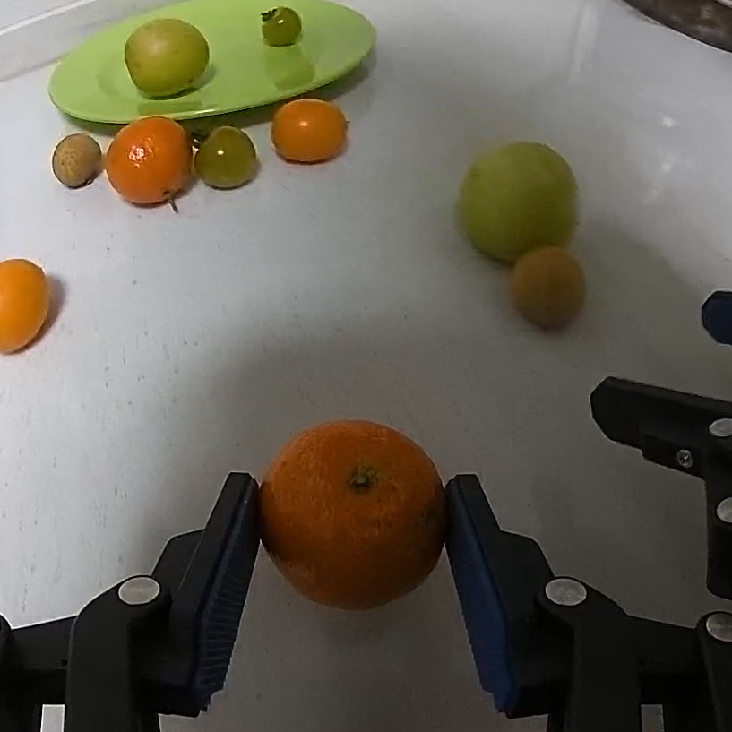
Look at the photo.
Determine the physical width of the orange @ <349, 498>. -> About 3.7 centimetres
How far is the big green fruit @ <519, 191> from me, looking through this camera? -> About 19.3 centimetres
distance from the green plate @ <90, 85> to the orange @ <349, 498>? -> About 33.3 centimetres
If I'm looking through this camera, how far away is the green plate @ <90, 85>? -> About 30.4 centimetres
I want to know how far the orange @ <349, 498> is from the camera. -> About 10.3 centimetres
